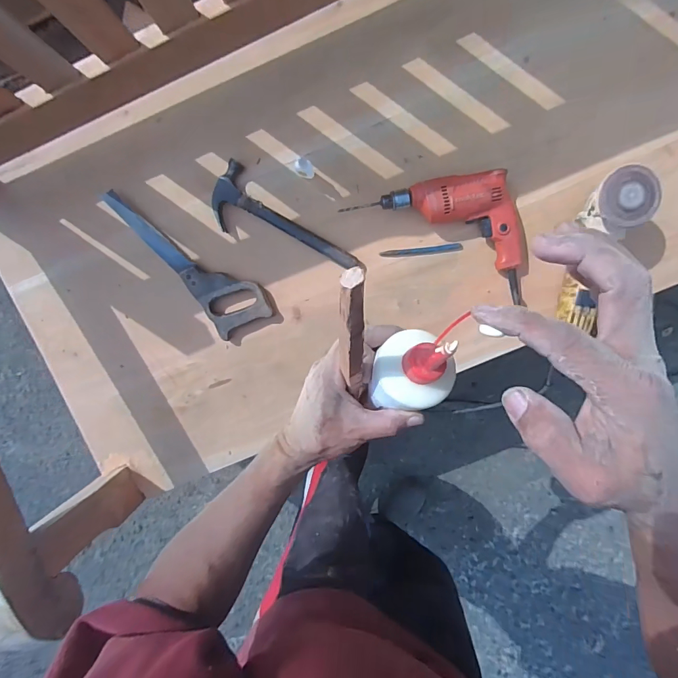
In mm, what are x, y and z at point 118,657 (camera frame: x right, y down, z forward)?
(-151, 218, 290)

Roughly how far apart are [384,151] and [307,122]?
14.8 cm

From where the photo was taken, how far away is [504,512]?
137.8 centimetres

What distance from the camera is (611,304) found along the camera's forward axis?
0.706 feet

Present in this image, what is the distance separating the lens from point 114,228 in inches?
31.42

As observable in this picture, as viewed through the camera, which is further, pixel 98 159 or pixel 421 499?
pixel 421 499

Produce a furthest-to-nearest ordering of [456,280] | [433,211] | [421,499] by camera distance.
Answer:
[421,499]
[456,280]
[433,211]

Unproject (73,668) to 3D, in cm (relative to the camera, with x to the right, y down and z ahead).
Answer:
(-19.3, 23.9, 30.8)

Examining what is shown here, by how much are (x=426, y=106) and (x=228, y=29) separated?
0.354 metres

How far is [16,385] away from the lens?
1.447 meters

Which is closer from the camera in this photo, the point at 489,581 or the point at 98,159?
the point at 98,159

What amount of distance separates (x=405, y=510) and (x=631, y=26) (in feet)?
4.230

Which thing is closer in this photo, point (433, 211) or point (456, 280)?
point (433, 211)

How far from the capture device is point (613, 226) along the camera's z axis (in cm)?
67.9

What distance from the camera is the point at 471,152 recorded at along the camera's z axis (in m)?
0.776

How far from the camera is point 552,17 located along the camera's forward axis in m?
0.744

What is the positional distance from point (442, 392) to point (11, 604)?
635 mm

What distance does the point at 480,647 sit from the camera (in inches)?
56.82

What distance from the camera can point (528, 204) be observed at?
77.1 centimetres

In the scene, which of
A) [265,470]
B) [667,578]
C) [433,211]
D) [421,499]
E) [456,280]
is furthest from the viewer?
[421,499]

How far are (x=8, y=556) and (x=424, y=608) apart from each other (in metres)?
0.639

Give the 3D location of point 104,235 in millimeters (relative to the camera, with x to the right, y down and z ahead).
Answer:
(-443, -196, 801)

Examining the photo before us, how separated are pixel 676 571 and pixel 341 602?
1.321 feet
